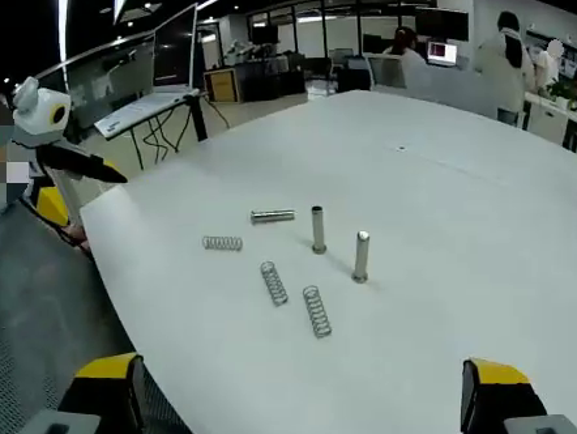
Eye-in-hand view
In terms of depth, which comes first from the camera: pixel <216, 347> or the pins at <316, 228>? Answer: pixel <216, 347>
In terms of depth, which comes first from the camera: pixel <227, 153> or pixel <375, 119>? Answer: pixel <227, 153>
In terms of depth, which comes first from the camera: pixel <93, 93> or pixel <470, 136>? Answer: pixel <470, 136>
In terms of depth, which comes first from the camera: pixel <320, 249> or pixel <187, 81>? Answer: pixel <320, 249>
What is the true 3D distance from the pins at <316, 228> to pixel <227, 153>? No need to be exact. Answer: 40 centimeters
